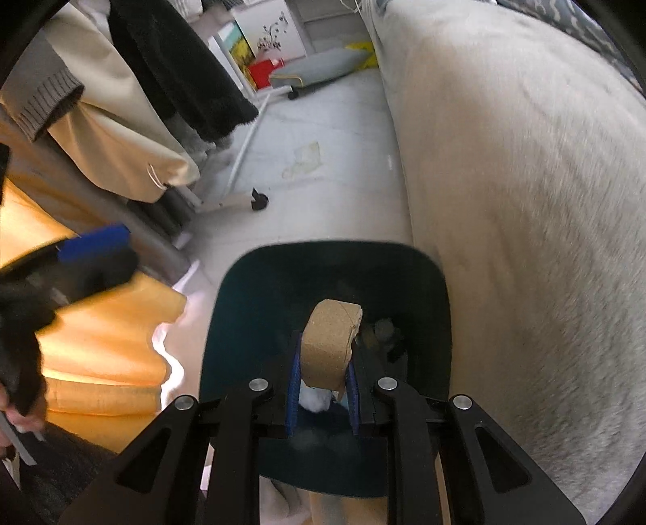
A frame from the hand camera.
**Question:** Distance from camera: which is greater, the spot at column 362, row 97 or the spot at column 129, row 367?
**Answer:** the spot at column 362, row 97

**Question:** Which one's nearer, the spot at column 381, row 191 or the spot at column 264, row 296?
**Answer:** the spot at column 264, row 296

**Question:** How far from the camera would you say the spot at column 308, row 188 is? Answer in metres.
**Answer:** 0.653 metres

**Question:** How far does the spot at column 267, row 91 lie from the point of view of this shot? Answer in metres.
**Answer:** 0.954 metres

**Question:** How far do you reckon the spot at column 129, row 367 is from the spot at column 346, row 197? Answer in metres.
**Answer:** 0.712 metres

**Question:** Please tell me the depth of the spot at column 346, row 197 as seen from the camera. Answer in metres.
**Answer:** 0.604 metres

